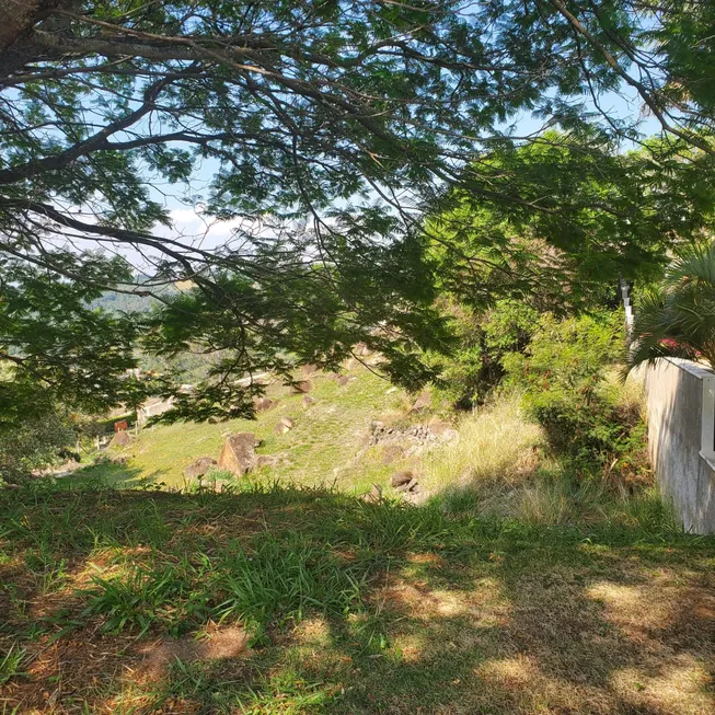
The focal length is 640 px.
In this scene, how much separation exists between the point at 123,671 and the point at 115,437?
37.0m

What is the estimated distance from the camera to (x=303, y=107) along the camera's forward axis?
17.5 feet

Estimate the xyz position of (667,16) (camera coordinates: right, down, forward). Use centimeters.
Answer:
(216, -238, 443)

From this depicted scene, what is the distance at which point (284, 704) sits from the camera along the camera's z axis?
8.43 feet

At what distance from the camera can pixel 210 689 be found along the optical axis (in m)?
2.70

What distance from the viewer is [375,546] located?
405cm

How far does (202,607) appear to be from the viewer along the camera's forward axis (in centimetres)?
324

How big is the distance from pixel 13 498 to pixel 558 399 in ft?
30.1

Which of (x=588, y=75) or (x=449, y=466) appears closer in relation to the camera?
(x=588, y=75)

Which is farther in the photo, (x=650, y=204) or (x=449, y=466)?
(x=449, y=466)

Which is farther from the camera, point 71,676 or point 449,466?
point 449,466

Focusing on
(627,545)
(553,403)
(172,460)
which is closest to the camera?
(627,545)

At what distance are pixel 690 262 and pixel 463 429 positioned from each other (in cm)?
932

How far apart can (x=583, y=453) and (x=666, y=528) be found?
5.69 meters

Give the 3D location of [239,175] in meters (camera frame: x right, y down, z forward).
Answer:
(-1.25, -1.92, 6.71)

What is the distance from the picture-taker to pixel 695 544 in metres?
4.60

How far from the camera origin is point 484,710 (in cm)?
255

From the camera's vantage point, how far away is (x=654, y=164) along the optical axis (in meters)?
5.16

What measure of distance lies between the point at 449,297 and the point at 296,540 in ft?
13.9

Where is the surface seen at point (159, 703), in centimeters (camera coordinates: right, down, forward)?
(-81, 142, 261)

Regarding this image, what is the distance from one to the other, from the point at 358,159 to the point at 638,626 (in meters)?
4.05

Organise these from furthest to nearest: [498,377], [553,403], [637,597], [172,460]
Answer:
[172,460] > [498,377] > [553,403] > [637,597]

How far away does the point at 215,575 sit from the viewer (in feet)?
11.4
